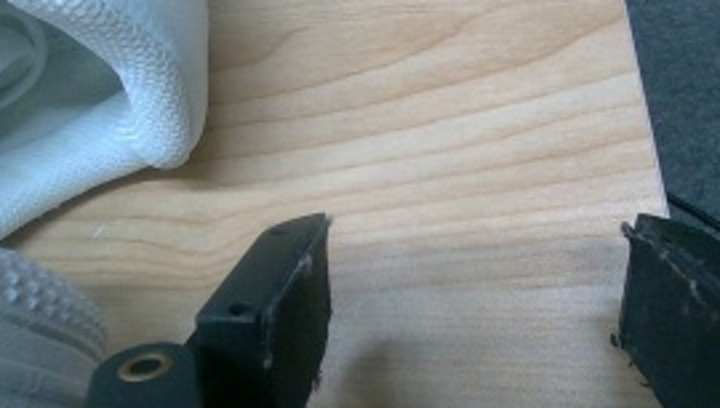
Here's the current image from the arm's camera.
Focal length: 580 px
Prompt: Give me the range from the camera to the surface at (60, 156).
Options: 14.5 centimeters | 31.3 centimeters | 6.7 centimeters | 67.6 centimeters
Response: 14.5 centimeters

Prompt: Is distance camera to the surface at (62, 166) smaller than 6.4 centimeters?
Options: Yes | No
Response: No

Prompt: How far off is the surface at (86, 278) from whoever took this picture?
Options: 13.9 centimeters | 139.6 centimeters | 30.1 centimeters | 64.8 centimeters
Response: 13.9 centimeters

Prompt: In terms of depth, which comes first from the camera: the surface at (57, 33) or the surface at (598, 92)?
Options: the surface at (598, 92) | the surface at (57, 33)
Response: the surface at (598, 92)

Prompt: How far away from the viewer does the surface at (353, 12) sit?
Options: 17.3 centimeters | 11.8 centimeters
Response: 17.3 centimeters

Prompt: Give me the direct distance from the surface at (353, 12) to the surface at (598, 92).
Options: 7.6 centimeters | 4.8 centimeters
Response: 7.6 centimeters

Prompt: How far is the surface at (49, 94) from me, looking through this camera?
Options: 16.4 centimeters | 35.6 centimeters
Response: 16.4 centimeters

